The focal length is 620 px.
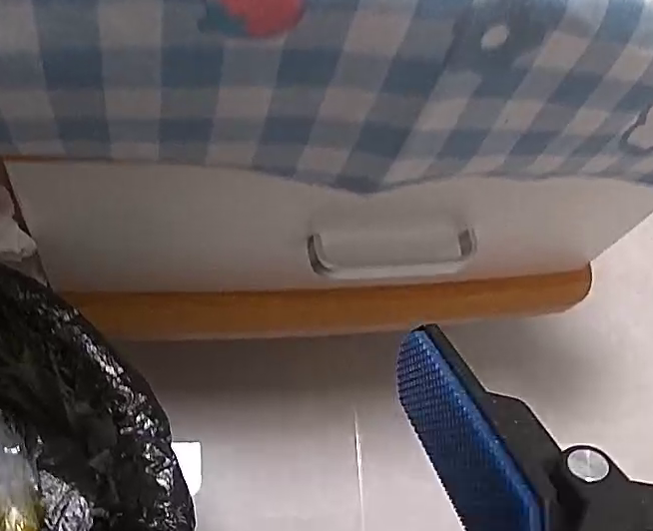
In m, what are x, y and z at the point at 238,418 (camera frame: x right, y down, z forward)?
(-0.073, 0.136, 0.532)

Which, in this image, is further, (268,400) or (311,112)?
(268,400)

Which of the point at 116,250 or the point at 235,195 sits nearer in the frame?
the point at 235,195

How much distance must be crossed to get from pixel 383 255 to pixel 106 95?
228 mm

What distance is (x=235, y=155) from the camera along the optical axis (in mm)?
186

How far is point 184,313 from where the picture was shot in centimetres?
38.1

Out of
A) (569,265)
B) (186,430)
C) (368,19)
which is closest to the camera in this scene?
(368,19)

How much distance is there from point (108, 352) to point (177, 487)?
6.9cm

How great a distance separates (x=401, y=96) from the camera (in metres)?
0.17

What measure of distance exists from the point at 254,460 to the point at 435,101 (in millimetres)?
422

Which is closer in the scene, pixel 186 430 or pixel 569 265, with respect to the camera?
pixel 569 265

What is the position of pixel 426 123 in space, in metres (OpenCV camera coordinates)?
(0.031, -0.042, 0.182)

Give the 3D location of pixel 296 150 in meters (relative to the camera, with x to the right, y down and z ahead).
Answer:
(-0.009, -0.035, 0.188)

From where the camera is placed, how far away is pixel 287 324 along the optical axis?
401mm

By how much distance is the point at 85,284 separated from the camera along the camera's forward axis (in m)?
0.35

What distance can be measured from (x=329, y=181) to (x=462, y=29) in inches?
3.05

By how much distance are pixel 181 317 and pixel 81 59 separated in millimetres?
262

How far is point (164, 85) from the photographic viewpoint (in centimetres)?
14.8

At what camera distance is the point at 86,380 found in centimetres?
26.9

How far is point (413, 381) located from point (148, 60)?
0.315 feet

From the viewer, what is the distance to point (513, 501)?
0.08m

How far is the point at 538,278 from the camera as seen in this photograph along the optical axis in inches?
18.16

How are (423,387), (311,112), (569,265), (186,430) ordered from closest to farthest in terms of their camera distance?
(423,387) → (311,112) → (569,265) → (186,430)
